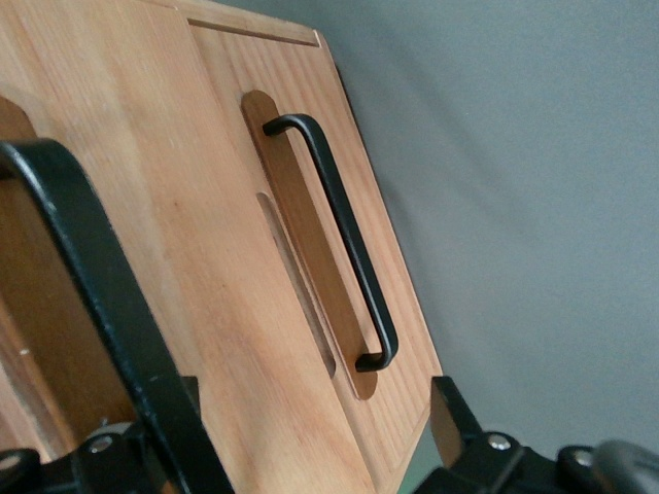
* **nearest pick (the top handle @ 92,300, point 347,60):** the top handle @ 92,300
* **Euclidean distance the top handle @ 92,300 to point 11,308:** 44 millimetres
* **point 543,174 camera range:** 295 millimetres
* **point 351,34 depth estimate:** 330 millimetres
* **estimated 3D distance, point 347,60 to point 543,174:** 185 millimetres
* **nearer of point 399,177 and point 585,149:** point 585,149
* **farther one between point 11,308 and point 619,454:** point 11,308
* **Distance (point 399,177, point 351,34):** 126 millimetres
